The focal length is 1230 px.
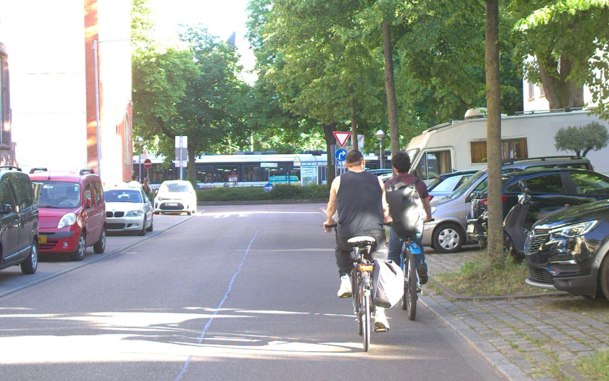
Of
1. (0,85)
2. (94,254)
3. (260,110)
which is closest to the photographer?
(94,254)

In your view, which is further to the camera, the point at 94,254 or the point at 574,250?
the point at 94,254

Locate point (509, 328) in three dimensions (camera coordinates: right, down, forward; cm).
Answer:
(196, 132, 1182)

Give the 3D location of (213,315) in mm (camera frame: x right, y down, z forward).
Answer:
(-989, 1358, 13449)

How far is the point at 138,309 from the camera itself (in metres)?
14.3

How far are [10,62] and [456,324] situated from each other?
24.7 m

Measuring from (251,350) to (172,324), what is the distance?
1986mm

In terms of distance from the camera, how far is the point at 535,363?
32.1ft

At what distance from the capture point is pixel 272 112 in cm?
7212

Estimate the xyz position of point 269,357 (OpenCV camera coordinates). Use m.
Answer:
(-0.30, 1.38, 10.28)

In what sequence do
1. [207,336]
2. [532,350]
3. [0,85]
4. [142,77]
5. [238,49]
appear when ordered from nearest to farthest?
[532,350]
[207,336]
[0,85]
[142,77]
[238,49]

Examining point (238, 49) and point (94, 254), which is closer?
point (94, 254)

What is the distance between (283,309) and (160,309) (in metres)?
1.43

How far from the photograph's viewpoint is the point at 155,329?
1226 centimetres

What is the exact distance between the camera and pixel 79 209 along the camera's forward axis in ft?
82.2

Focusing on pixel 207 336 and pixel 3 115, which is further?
pixel 3 115

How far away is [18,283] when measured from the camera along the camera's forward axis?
62.3ft

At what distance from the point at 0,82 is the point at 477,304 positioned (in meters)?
22.2

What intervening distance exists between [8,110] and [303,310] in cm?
2235

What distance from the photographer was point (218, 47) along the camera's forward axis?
2987 inches

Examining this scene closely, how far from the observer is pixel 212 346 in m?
11.0

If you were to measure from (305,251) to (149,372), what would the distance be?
56.0 feet

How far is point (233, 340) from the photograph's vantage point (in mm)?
11335
